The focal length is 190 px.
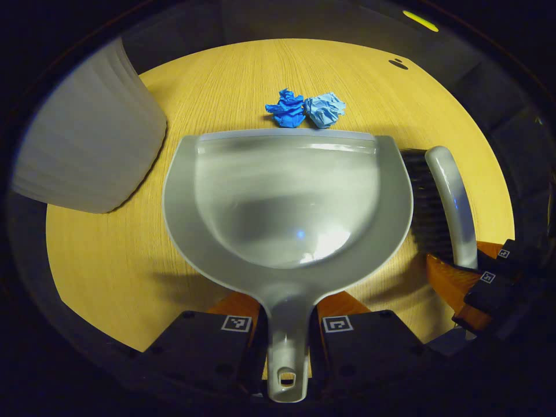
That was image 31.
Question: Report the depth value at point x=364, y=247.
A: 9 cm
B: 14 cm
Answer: B: 14 cm

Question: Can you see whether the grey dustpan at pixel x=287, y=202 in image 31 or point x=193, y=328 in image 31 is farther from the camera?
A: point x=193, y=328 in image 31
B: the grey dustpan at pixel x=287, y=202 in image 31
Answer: B: the grey dustpan at pixel x=287, y=202 in image 31

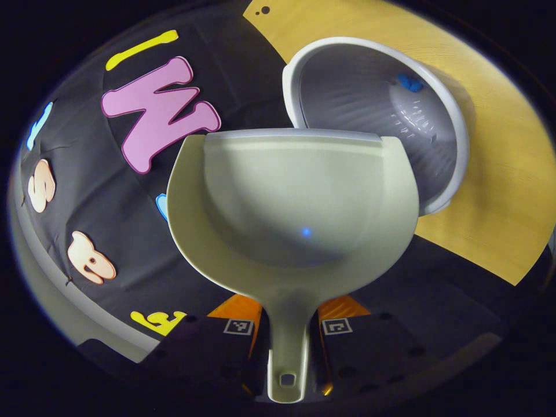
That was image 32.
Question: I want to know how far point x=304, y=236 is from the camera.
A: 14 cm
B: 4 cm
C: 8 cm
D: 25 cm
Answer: A: 14 cm

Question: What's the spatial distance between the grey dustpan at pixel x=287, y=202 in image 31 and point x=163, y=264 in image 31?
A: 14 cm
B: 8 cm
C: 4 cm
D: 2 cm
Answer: A: 14 cm

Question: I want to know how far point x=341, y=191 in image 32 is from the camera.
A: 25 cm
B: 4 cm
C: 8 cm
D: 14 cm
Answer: D: 14 cm

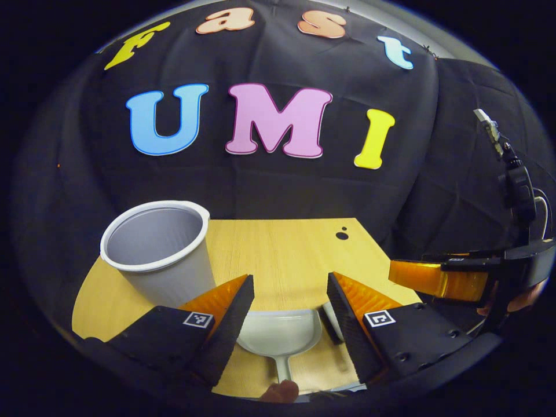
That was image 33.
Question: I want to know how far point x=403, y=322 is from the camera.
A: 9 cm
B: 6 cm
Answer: B: 6 cm

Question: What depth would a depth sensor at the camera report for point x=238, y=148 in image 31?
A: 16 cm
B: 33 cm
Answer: A: 16 cm

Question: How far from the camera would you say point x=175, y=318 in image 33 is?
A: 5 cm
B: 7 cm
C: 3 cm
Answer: B: 7 cm

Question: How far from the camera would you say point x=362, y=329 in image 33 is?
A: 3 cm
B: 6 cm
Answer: B: 6 cm

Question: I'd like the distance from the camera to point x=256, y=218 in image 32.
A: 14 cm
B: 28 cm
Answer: A: 14 cm

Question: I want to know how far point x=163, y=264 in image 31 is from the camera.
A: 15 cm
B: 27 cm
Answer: A: 15 cm

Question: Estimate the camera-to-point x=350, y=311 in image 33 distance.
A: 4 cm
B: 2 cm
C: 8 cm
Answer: C: 8 cm

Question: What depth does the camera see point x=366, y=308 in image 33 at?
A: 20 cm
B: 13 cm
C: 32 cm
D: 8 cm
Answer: D: 8 cm

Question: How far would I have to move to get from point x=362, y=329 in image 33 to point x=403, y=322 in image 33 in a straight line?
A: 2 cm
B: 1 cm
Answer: A: 2 cm

